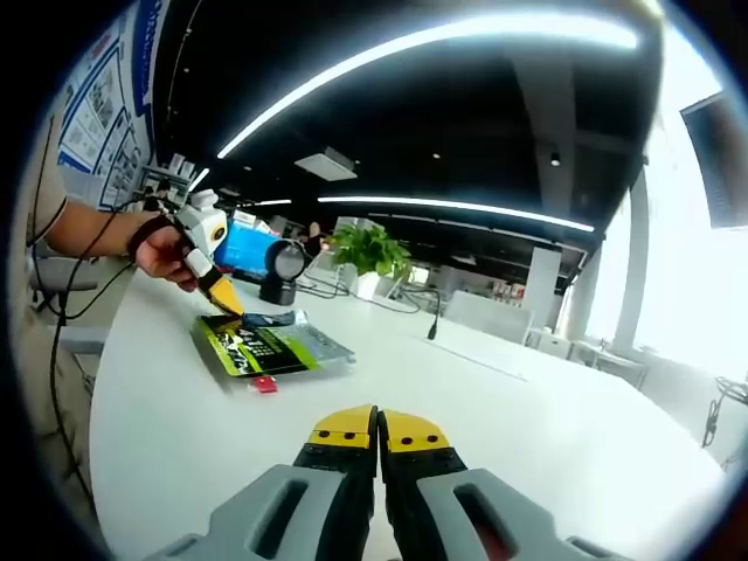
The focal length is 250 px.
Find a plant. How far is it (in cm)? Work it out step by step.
Location: (367, 248)
Edges: (338, 248), (408, 253)
Size in pixels = √((408 - 338)² + (253 - 248)²) = 70 px
Physical size ≈ 30.0 cm
Distance = focal length × physical size / size in pixels = 250 × 30.0 / 70 = 107.1 cm
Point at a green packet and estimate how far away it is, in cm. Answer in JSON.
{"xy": [253, 344], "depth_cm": 21.1}
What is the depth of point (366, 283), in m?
1.049
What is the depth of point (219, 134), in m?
3.190
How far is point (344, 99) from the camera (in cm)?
231.7
